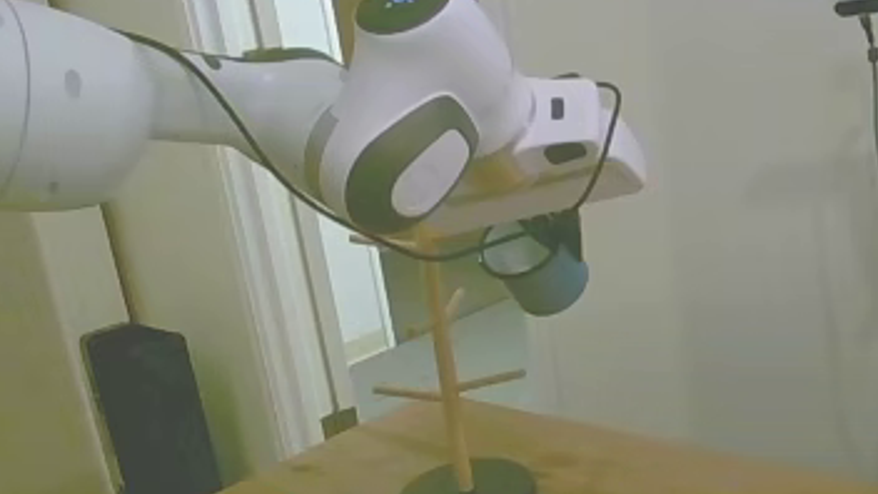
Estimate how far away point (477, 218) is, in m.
0.85
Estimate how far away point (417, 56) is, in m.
0.65
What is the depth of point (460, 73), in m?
0.67
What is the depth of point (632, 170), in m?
0.80
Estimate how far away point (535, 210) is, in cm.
84.8
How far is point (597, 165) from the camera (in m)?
0.80
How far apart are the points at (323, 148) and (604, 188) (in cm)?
25.3
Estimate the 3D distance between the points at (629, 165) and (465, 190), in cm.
14.2
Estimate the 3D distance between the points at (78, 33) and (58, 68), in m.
0.03
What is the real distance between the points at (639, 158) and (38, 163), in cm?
46.5
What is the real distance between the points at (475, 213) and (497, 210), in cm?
2.0
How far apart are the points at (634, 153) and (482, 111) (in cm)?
15.5
